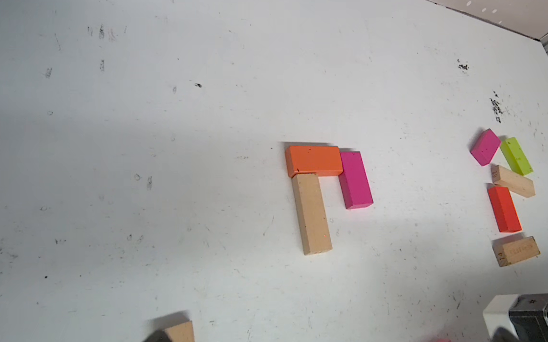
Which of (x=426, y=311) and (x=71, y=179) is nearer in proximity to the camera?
(x=71, y=179)

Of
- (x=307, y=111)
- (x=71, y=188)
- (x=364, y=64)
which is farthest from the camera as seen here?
(x=364, y=64)

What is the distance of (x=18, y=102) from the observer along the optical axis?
29.7 cm

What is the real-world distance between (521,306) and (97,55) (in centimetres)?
41.9

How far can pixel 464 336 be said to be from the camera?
0.332 metres

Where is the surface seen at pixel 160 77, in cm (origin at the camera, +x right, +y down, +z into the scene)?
(-10.9, -8.8, 34.2)

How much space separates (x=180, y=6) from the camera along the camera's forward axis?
38.4cm

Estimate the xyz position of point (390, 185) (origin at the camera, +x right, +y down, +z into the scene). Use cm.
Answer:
(14.4, 1.7, 37.8)

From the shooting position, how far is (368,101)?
42.1cm

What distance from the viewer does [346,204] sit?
346mm

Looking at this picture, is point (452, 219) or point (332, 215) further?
point (452, 219)

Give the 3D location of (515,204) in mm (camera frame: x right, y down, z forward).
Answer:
(368, 49, 437)

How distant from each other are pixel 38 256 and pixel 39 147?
3.18 inches

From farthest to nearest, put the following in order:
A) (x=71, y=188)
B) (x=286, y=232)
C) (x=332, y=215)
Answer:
(x=332, y=215) > (x=286, y=232) > (x=71, y=188)

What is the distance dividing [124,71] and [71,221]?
0.138m

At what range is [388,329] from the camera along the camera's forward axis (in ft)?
1.022

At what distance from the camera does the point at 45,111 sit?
11.82 inches

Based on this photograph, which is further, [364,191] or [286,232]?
[364,191]

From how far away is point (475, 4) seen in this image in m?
0.623

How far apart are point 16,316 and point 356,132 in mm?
336

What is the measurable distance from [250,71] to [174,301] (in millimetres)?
236

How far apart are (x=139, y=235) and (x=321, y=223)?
15.7 cm

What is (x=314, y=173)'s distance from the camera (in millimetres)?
339
